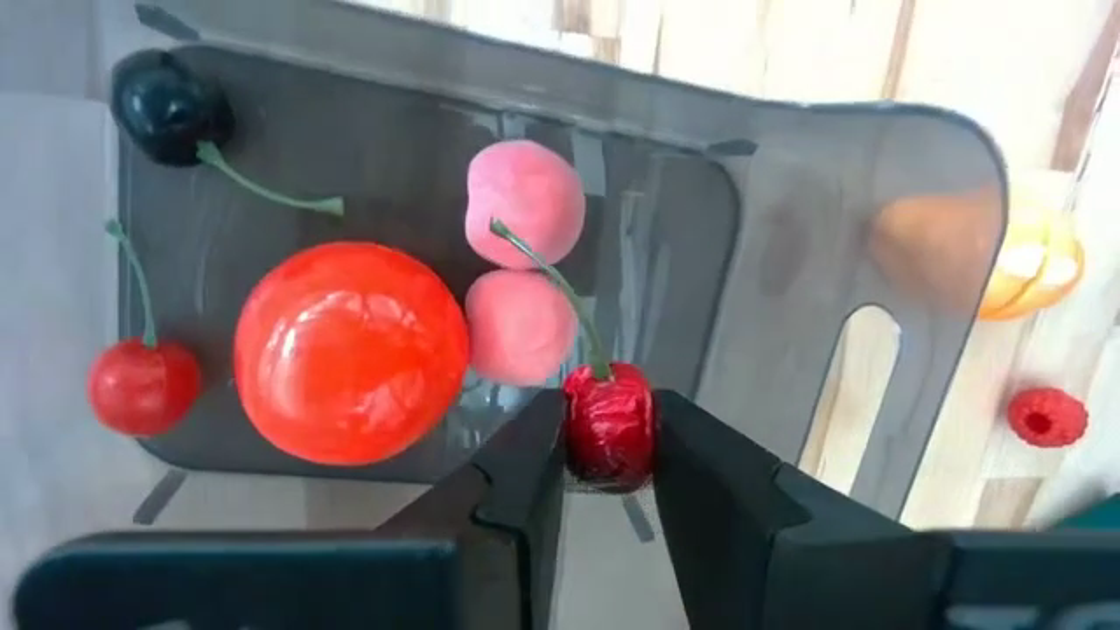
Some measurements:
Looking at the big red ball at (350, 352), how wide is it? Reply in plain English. I'd estimate 51 mm.
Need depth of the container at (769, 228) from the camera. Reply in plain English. The camera is 187 mm from the container at (769, 228).
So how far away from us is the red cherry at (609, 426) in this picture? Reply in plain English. The depth is 94 mm.
